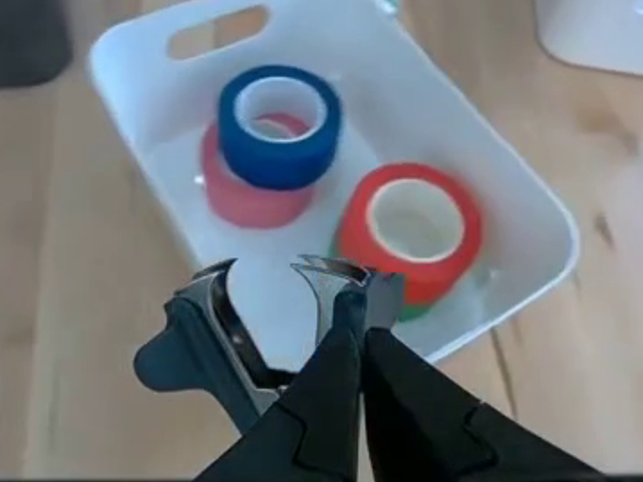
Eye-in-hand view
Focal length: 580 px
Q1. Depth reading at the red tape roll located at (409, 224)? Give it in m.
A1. About 0.263 m.

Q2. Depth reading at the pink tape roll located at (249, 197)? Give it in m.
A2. About 0.287 m.

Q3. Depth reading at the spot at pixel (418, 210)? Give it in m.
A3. About 0.267 m.

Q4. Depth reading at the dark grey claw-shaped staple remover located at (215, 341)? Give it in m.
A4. About 0.138 m.

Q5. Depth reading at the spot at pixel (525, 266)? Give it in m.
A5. About 0.255 m.

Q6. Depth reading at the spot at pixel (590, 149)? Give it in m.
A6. About 0.364 m.

